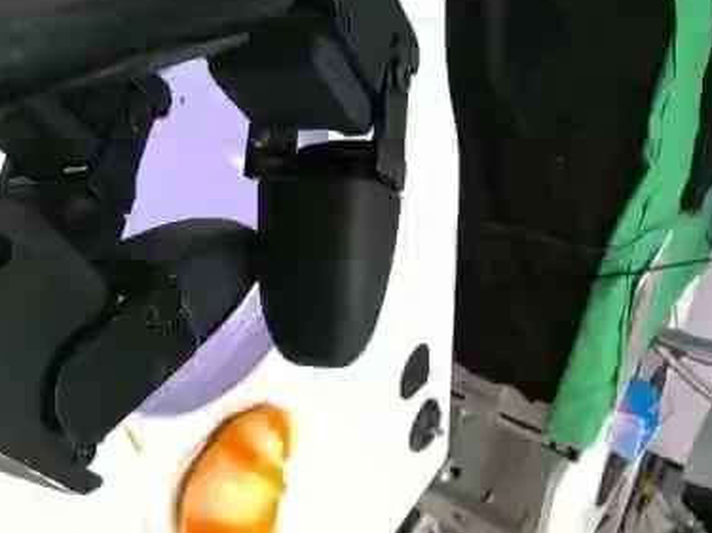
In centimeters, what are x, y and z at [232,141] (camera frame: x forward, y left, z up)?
(40.6, 6.8, 7.0)

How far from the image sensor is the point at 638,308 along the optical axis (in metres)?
1.118

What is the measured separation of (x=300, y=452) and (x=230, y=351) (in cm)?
16.8

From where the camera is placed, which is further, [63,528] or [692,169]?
[692,169]

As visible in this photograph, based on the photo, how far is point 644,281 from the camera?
1083 millimetres

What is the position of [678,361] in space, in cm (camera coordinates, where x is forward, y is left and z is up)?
(166.5, -68.8, -20.0)

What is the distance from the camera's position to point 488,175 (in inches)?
39.67

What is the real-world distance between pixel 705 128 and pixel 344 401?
796 mm

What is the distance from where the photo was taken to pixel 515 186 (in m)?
0.996

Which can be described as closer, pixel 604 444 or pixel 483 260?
pixel 483 260

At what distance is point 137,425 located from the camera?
16.26 inches

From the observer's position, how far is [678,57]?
0.864m

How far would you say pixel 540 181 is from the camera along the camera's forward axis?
38.39 inches

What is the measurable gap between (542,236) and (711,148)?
358 millimetres

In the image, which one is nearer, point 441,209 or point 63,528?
point 63,528

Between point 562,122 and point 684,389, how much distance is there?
1.239 metres

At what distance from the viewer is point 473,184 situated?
1.024 m
